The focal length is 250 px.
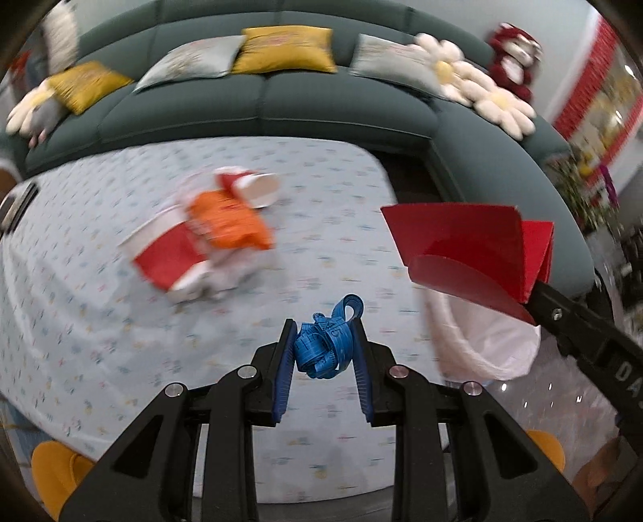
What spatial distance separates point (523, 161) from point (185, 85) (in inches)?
57.78

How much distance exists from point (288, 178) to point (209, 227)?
18.7cm

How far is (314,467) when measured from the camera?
188mm

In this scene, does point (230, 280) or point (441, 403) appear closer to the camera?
point (441, 403)

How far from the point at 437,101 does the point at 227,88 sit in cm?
93.9

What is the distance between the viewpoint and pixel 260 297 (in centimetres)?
28.1

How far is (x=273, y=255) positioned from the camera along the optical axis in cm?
31.3

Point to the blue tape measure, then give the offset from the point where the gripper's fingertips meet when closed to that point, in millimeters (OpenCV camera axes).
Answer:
(324,347), offset (1, 5, -23)

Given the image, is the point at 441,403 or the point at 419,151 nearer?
the point at 441,403

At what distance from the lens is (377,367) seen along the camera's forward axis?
8.2 centimetres

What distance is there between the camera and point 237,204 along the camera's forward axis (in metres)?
0.289

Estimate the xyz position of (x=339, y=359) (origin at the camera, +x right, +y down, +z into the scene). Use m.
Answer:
(0.008, 0.044, 0.104)

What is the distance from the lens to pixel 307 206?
366 millimetres

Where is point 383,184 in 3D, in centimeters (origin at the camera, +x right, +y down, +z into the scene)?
(11.1, -13.9, 42.5)

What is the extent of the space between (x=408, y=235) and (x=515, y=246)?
0.049m

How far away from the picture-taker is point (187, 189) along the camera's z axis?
0.268m

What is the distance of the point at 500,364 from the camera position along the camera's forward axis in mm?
287
